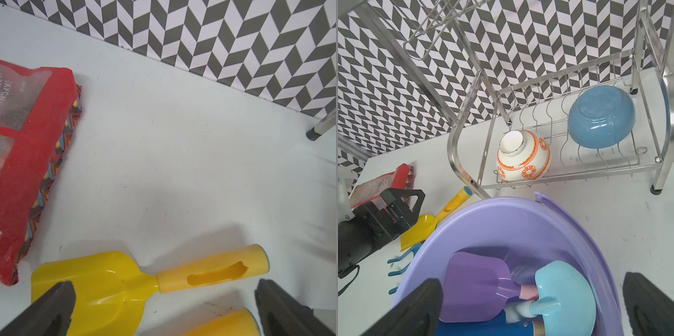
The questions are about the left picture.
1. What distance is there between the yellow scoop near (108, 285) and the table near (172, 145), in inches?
6.8
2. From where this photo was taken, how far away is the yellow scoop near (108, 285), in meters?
0.156
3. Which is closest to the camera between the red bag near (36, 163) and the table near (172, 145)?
red bag
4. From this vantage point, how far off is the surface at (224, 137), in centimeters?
29.0
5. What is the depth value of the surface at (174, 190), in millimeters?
230
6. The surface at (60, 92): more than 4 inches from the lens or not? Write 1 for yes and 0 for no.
1
